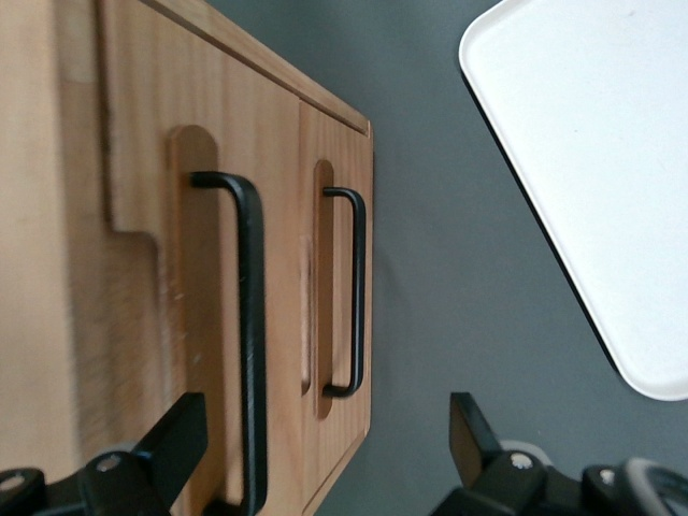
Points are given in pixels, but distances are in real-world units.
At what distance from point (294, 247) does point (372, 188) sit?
180 millimetres

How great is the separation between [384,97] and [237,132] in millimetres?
255

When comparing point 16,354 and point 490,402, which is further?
point 490,402

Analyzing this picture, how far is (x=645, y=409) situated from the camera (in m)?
0.370

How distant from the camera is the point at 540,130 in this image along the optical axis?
379mm

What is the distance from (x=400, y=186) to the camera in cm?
43.3

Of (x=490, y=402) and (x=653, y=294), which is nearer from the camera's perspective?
(x=653, y=294)

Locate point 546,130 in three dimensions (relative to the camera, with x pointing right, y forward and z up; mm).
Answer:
(181, 377, 117)

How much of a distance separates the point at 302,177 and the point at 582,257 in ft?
0.873

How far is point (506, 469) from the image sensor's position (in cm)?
9.3

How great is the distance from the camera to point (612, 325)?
372 millimetres

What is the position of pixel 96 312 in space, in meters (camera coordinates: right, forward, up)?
(-0.091, 0.148, -0.019)

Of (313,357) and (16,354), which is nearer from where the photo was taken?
(16,354)

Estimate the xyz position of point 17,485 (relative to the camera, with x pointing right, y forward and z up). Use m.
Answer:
(-0.073, 0.091, -0.050)

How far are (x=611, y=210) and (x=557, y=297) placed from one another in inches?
3.56

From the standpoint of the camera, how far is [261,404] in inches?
7.63

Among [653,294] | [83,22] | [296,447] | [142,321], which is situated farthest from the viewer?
[653,294]

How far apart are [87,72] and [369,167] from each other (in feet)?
1.017

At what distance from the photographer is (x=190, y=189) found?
0.184m

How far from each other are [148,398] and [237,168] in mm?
117

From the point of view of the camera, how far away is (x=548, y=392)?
39.9 centimetres

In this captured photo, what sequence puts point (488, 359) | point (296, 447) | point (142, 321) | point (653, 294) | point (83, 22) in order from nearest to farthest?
point (83, 22) → point (142, 321) → point (296, 447) → point (653, 294) → point (488, 359)

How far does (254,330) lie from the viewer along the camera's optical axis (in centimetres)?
18.5
